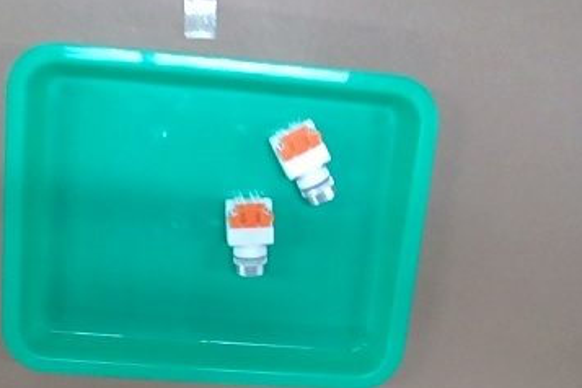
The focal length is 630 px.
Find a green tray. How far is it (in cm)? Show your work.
Position in the image: (131, 144)
Opposite edges: (6, 204), (420, 234)
Size in the image = √((420 − 6)² + (234 − 204)²) = 415 px
Physical size ≈ 32.7 cm
Depth = focal length × physical size ÷ size in the image = 630 × 32.7 ÷ 415 = 49.6 cm
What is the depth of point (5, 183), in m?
0.480
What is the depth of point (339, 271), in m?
0.541
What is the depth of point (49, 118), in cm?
49.7
